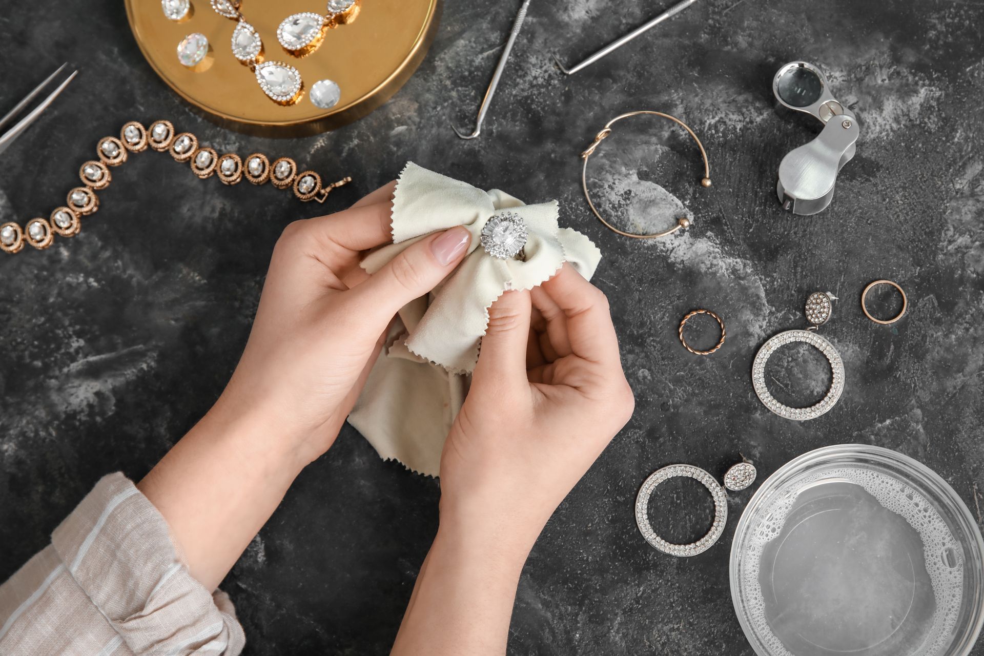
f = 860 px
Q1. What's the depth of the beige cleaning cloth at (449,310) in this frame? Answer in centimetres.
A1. I'd estimate 31.3 centimetres.

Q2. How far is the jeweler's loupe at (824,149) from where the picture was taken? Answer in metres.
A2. The depth is 0.361 metres.

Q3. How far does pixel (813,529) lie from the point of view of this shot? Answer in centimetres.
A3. The depth is 37.5 centimetres.

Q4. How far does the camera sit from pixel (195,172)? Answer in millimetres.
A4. Roughly 383 millimetres.

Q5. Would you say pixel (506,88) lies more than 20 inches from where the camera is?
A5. no

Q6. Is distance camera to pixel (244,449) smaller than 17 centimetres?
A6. no

